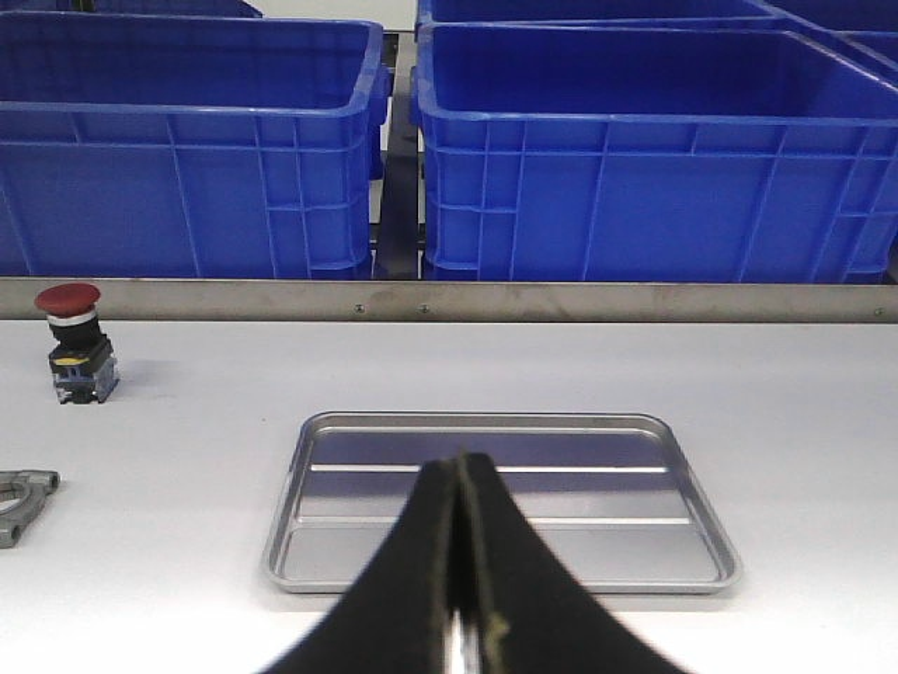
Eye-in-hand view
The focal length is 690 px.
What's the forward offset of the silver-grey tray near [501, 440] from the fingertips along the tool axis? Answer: ~29.3 centimeters
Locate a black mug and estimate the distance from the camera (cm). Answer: I don't see any black mug in this image.
